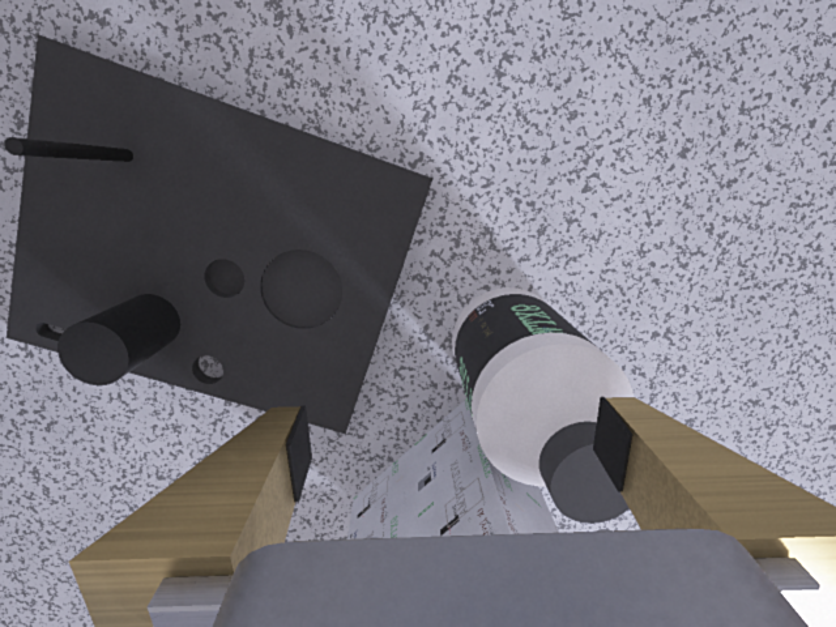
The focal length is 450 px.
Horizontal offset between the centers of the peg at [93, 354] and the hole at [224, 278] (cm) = 5
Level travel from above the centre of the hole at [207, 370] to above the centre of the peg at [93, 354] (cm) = 4
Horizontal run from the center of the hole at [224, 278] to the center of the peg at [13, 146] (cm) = 8
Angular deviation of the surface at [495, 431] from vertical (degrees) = 36
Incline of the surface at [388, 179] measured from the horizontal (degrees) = 0
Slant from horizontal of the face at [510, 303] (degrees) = 90
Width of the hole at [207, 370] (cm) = 2
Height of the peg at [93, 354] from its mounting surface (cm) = 5
